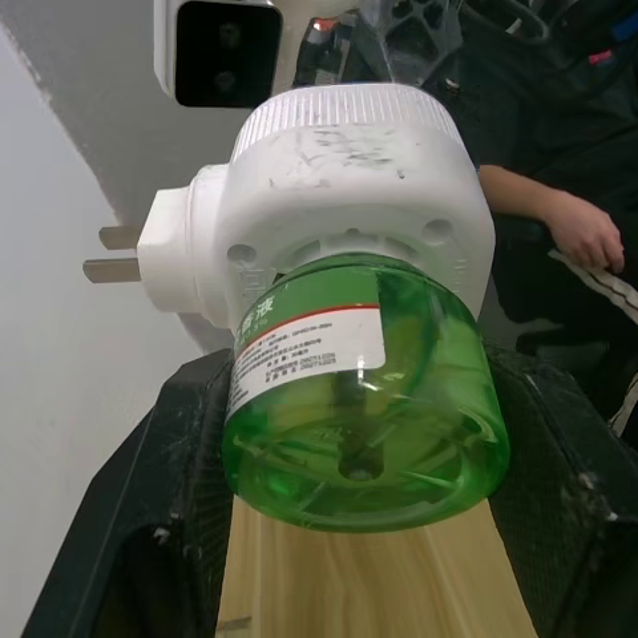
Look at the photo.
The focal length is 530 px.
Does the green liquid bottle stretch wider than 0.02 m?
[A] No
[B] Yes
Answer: B
